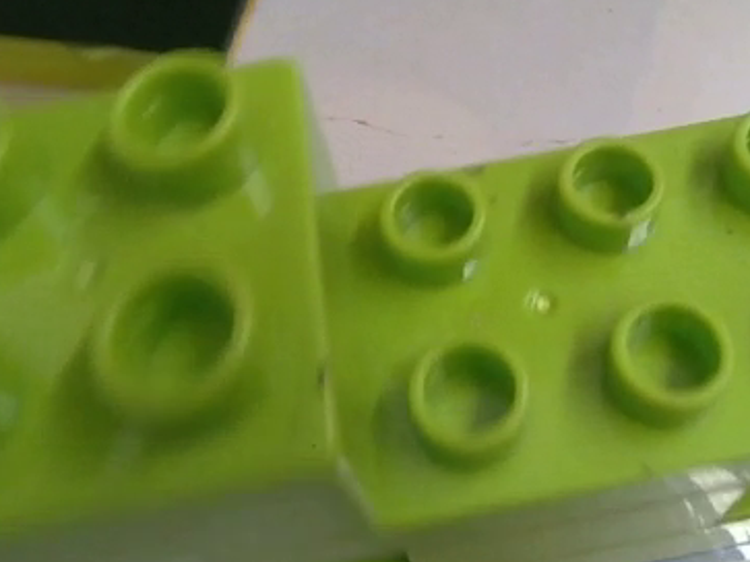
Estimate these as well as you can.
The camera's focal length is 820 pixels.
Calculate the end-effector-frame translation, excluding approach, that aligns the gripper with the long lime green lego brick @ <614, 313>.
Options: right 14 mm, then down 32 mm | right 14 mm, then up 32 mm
right 14 mm, then up 32 mm
